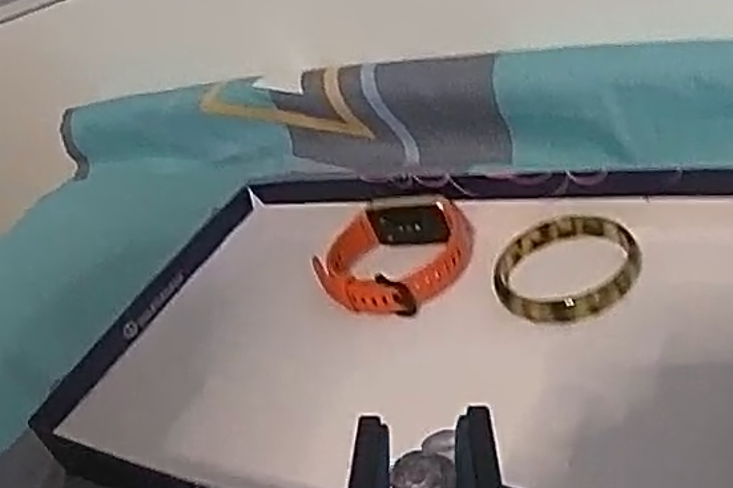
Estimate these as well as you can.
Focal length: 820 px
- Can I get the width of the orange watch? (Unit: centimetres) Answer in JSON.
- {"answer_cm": 7}
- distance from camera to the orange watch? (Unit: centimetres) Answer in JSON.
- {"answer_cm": 38}
